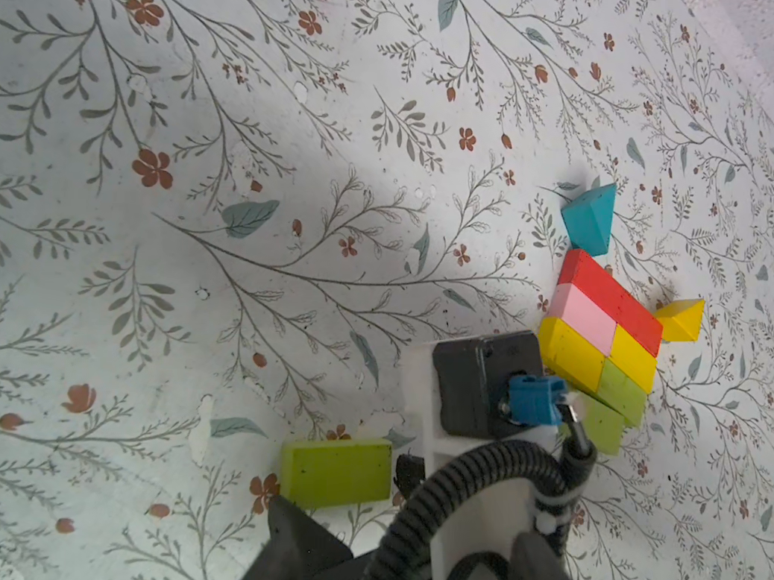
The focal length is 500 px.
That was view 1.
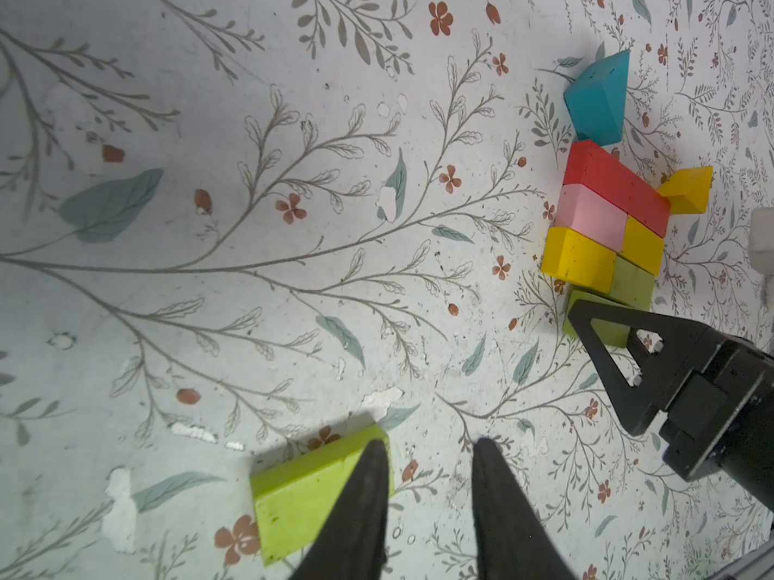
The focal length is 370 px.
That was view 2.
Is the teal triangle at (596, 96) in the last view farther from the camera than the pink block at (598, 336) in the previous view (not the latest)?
No

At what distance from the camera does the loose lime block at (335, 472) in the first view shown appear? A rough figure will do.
Around 0.26 m

